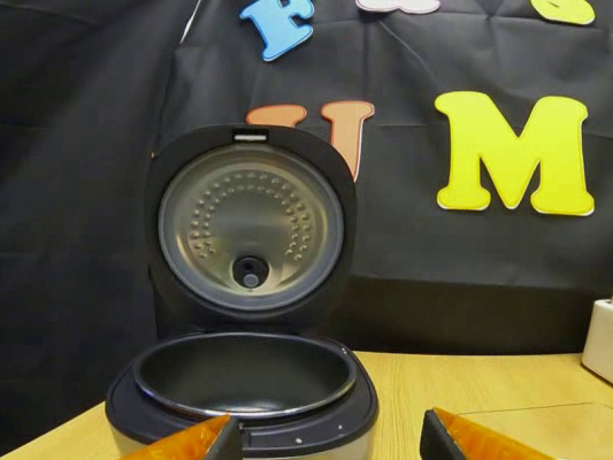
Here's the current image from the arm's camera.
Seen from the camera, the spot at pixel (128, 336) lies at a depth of 81 cm.
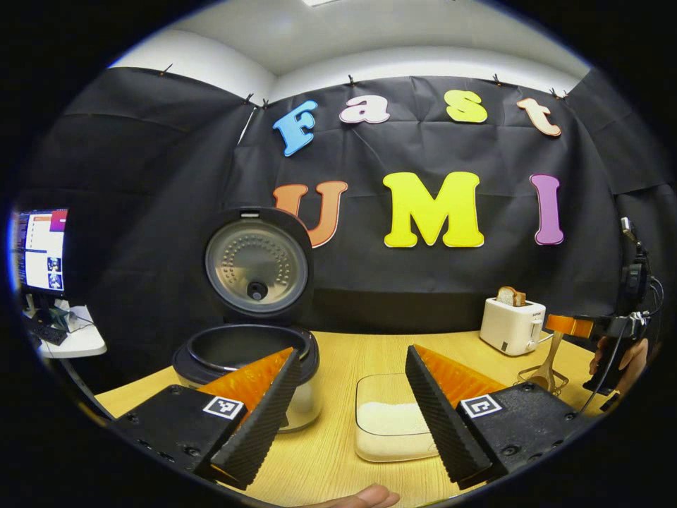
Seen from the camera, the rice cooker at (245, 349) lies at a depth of 35 cm.
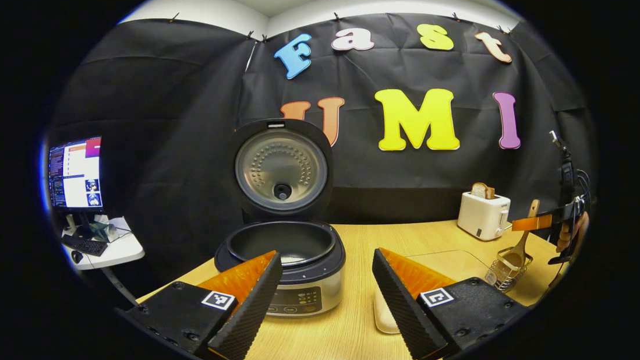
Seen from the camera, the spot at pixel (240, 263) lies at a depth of 22 cm.
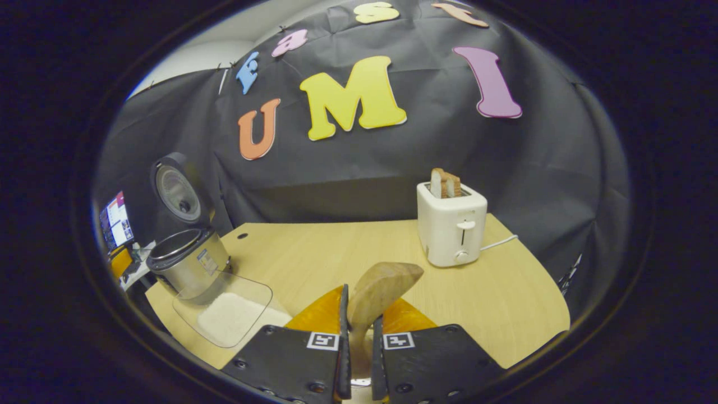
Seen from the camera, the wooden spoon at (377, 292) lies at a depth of 9 cm.
